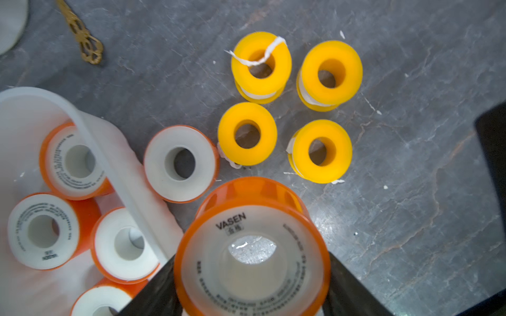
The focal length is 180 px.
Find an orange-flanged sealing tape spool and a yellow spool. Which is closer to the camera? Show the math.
Orange-flanged sealing tape spool: at (206, 269), depth ≈ 7.6 cm
Yellow spool: at (325, 131), depth ≈ 17.2 cm
Comparison: 7.6 < 17.2
Closer: orange-flanged sealing tape spool
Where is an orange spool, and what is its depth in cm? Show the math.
Position in the image: (66, 157)
Opposite edges: (48, 134), (88, 198)
Span in pixels = √((88 − 48)² + (198 − 134)²) = 75 px
Actual span ≈ 6.9 cm
Depth = focal length × actual span / span in pixels = 180 × 6.9 / 75 = 16.6 cm
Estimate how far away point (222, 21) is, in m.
0.196
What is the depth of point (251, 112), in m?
0.173
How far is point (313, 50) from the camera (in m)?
0.172
